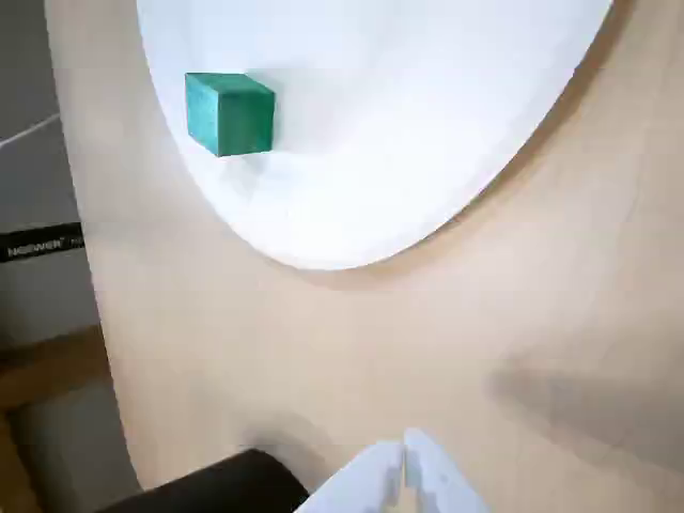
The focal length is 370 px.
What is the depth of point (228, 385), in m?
0.223
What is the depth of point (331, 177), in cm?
12.3
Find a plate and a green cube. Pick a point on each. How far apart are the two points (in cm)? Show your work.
Plate: at (428, 128), depth ≈ 9.9 cm
Green cube: at (230, 113), depth ≈ 12.2 cm
Gap in the image plane ≈ 6.0 cm
Depth gap = 12.2 - 9.9 = 2.3 cm
Distance = √(gap in the image plane² + depth gap²) = √(6.0² + 2.3²) = 6.4 cm
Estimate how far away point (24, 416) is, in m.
0.593
